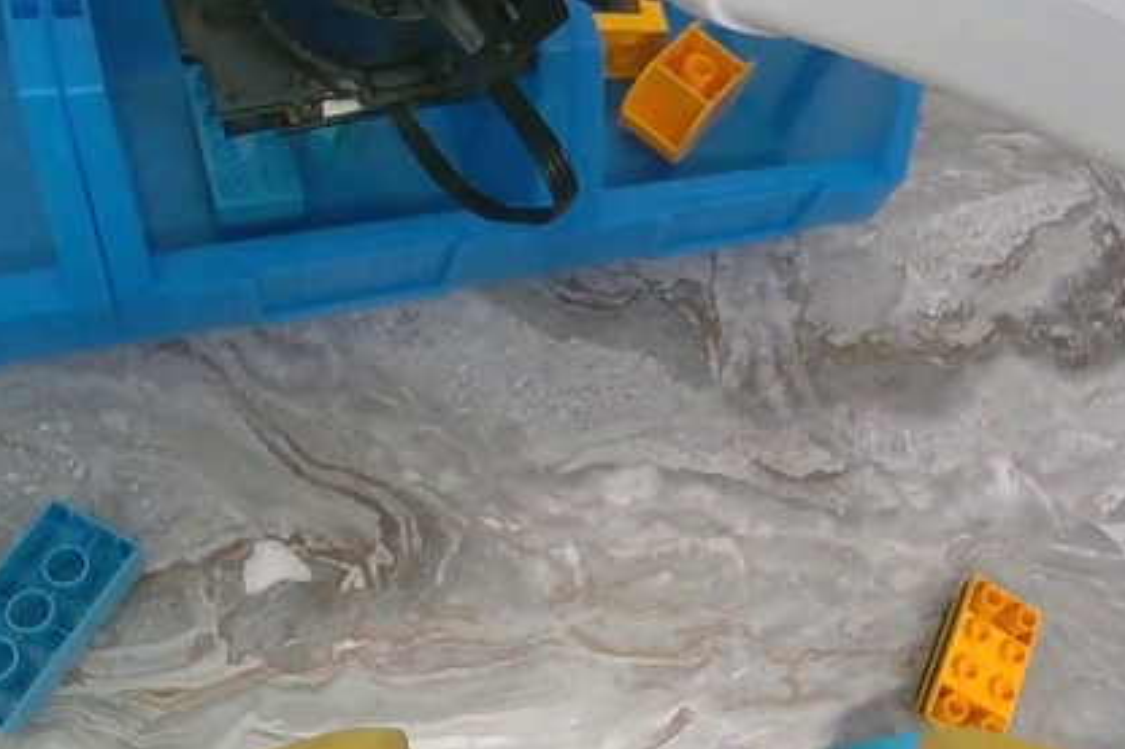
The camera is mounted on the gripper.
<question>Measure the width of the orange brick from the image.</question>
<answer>3.5 cm</answer>
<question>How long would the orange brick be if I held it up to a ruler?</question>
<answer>5.4 cm</answer>
